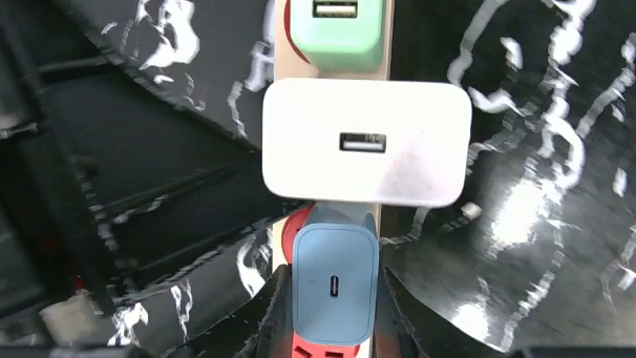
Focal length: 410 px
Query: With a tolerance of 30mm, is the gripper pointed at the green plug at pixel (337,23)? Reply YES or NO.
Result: NO.
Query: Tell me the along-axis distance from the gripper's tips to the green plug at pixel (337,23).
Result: 31mm.
